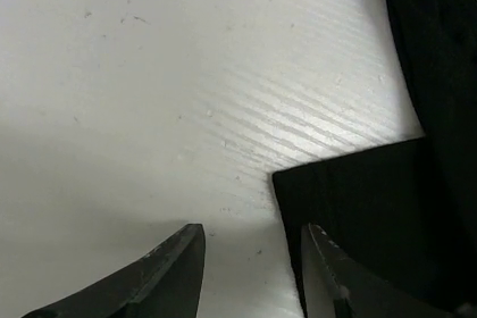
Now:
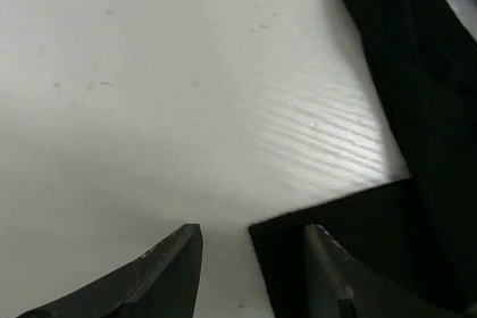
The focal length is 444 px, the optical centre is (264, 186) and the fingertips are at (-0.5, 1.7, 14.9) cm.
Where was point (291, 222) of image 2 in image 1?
[311, 172]
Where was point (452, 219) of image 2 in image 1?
[462, 177]
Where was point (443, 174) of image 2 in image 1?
[456, 134]
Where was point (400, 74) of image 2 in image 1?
[424, 35]
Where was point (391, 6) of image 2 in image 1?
out of view
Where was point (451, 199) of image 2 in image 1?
[462, 157]
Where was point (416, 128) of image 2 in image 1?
[434, 89]
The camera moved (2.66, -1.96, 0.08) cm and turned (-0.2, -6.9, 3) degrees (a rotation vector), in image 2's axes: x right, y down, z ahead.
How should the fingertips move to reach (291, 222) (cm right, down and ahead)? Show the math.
Match in image 1: (311, 172)
Lens distortion: small
Corrected for the turn = (311, 172) rotated by (0.2, 6.9, -3) degrees = (365, 166)
Disparity in x = 365 - 291 = 74 px
Pixels from centre = 365 - 264 = 101 px
Depth = (focal length * move right - pixels from centre * move ahead) / disparity = (444 * 2.66 - 101 * 0.08) / 74 = (1181.04 - 8.08) / 74 = 1172.96 / 74 = 15.9 cm
Right of the camera = (x - centre x) * depth / focal length = (291 - 264) * 15.9 / 444 = 1.0 cm
Down from the camera = (y - centre y) * depth / focal length = (222 - 186) * 15.9 / 444 = 1.3 cm
From the fingertips = (right, down, depth) - fingertips = (1.0, 1.3, 15.9) - (-0.5, 1.7, 14.9) = (1.5, -0.4, 1.0) cm
Between the fingers? maybe
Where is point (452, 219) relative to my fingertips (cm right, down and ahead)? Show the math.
Match in image 1: (462, 177)
Lens distortion: small
Corrected for the turn = (462, 177) rotated by (0.2, 6.9, -3) degrees = (529, 162)
Disparity in x = 529 - 452 = 77 px
Pixels from centre = 529 - 264 = 265 px
Depth = (focal length * move right - pixels from centre * move ahead) / disparity = (444 * 2.66 - 265 * 0.08) / 77 = (1181.04 - 21.2) / 77 = 1159.84 / 77 = 15.1 cm
Right of the camera = (x - centre x) * depth / focal length = (452 - 264) * 15.1 / 444 = 6.4 cm
Down from the camera = (y - centre y) * depth / focal length = (219 - 186) * 15.1 / 444 = 1.1 cm
From the fingertips = (right, down, depth) - fingertips = (6.4, 1.1, 15.1) - (-0.5, 1.7, 14.9) = (6.9, -0.6, 0.2) cm
Between the fingers? no
